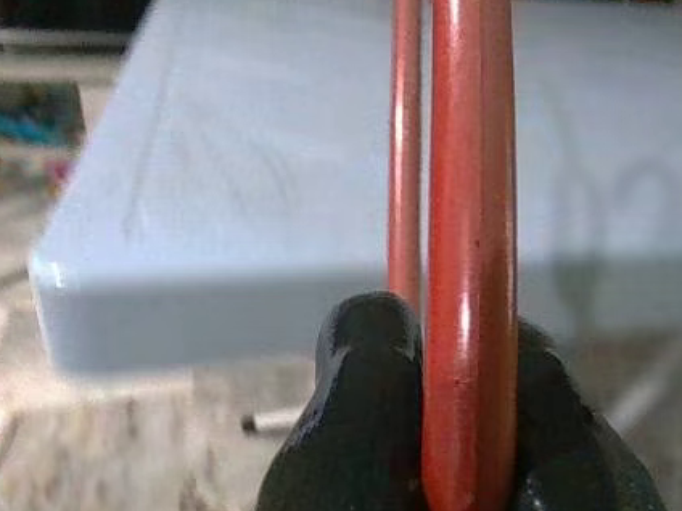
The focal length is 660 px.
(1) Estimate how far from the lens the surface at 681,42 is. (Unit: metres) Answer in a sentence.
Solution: The depth of the surface at 681,42 is 0.690 meters.
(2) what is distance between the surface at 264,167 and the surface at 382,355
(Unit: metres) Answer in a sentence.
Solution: The estimated distance from the surface at 382,355 to the surface at 264,167 is 0.232 meters.
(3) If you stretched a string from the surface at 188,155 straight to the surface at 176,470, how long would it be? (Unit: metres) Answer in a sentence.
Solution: The surface at 188,155 and the surface at 176,470 sit about 0.821 meters from each other.
